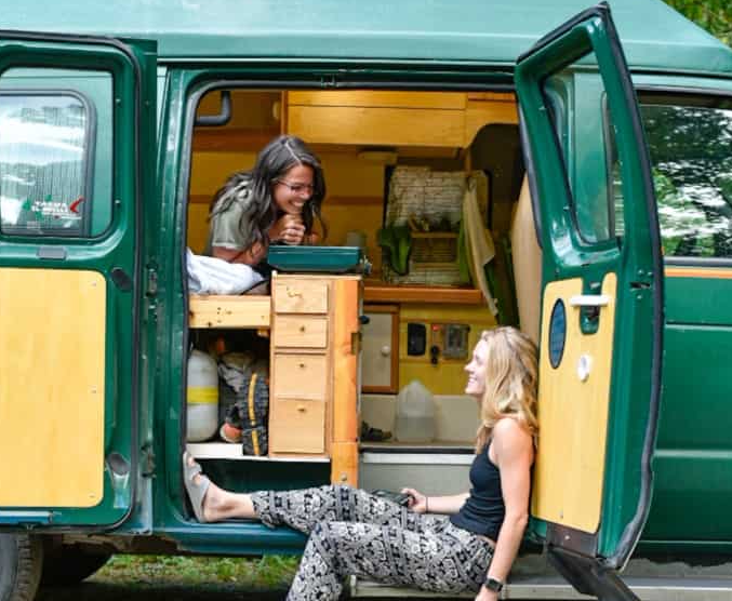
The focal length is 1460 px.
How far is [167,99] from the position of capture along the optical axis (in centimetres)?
555

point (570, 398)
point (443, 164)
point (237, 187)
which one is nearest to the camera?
point (570, 398)

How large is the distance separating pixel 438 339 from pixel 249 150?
1.50 metres

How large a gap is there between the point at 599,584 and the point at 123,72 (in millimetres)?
2383

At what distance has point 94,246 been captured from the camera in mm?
5189

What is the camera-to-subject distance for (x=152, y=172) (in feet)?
17.3

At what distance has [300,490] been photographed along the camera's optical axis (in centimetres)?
554

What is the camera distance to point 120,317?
17.0 feet

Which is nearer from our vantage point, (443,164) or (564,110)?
(564,110)

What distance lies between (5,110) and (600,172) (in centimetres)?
222

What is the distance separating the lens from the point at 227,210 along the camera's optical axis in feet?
19.8

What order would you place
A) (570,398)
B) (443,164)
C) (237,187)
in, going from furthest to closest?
(443,164)
(237,187)
(570,398)

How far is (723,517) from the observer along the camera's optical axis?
5516 mm

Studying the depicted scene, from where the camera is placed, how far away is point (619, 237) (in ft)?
16.0

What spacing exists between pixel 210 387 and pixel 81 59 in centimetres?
139

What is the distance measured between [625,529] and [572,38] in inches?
63.4

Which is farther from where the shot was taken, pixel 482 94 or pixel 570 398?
pixel 482 94

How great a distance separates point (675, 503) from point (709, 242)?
0.98 metres

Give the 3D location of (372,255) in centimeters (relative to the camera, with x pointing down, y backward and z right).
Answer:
(-24, -771, 3)

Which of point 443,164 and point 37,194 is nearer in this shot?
point 37,194

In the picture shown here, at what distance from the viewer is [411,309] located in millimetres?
7075

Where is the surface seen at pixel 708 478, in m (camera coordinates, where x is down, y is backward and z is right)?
(0.66, -5.47, 1.27)

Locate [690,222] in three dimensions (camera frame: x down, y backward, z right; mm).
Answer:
(-296, -5551, 1223)
